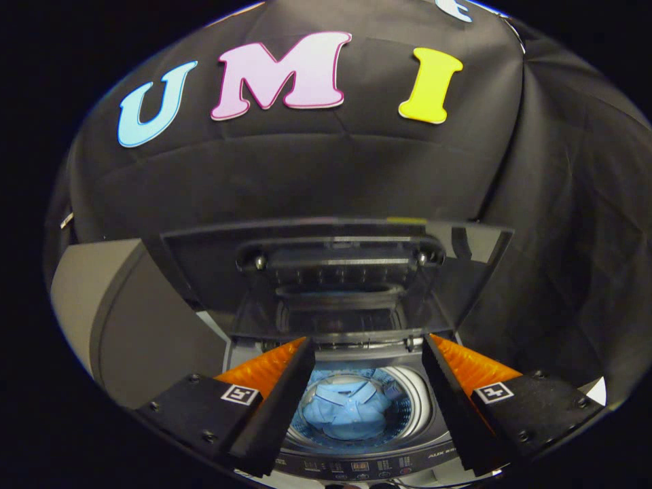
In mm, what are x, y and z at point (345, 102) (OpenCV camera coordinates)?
(25, -437, 465)

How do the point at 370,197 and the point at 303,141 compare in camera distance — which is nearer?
the point at 303,141

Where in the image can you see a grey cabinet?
(135, 326)

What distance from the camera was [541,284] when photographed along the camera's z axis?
1.452 ft

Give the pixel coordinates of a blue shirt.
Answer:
(348, 411)

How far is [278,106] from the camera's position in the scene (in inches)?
18.37

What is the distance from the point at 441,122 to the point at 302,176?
0.461 meters

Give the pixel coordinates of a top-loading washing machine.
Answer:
[365,462]

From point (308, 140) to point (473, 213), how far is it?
0.687 m

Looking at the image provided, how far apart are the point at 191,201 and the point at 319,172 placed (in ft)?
1.497

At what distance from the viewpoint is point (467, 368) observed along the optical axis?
8.0cm

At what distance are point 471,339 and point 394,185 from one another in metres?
0.913

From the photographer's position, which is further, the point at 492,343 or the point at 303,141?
the point at 492,343

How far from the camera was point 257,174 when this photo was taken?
60.2 centimetres

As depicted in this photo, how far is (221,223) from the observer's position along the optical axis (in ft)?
2.309

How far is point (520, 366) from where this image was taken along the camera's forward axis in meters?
0.472

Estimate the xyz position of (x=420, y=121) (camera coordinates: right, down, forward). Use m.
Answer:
(0.248, -0.416, 0.493)

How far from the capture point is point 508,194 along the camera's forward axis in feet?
1.808

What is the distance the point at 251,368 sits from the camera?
0.101m
